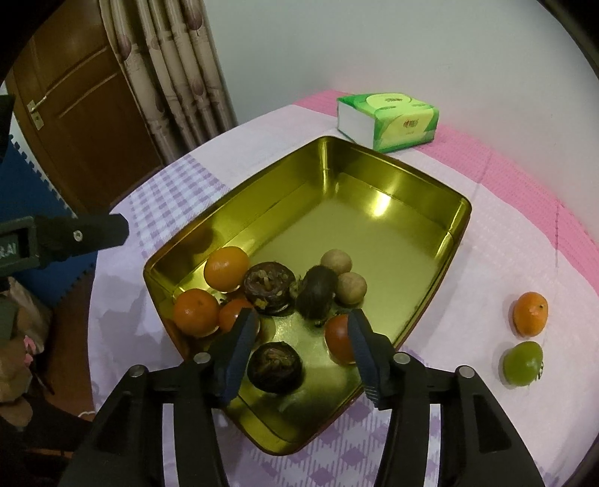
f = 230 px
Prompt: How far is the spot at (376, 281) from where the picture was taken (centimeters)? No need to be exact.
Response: around 18 cm

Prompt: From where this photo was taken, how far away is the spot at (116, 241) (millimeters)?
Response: around 99 mm

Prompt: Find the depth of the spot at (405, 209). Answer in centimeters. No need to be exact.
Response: around 22 cm

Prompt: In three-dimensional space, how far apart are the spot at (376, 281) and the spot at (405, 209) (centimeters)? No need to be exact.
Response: around 9 cm

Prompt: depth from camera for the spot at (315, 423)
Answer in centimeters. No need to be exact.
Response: around 13 cm

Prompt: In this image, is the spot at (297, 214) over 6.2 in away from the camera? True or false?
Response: true

